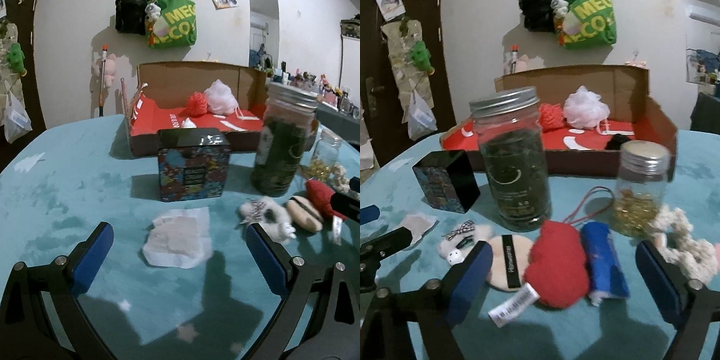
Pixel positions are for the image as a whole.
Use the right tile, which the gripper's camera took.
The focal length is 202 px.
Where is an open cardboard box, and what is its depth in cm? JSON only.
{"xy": [629, 85], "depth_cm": 40.1}
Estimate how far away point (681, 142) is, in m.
0.36
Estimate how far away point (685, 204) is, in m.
0.20
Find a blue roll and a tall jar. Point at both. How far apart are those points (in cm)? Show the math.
Blue roll: at (606, 259), depth ≈ 14.0 cm
Tall jar: at (515, 164), depth ≈ 15.5 cm
Offset across the image ≈ 9.9 cm
Depth offset = 15.5 − 14.0 = 1.5 cm
Straight-line distance = √(offset across the image² + depth offset²) = √(9.9² + 1.5²) = 10.0 cm
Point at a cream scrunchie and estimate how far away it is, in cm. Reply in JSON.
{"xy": [684, 243], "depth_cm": 14.2}
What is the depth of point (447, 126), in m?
1.40
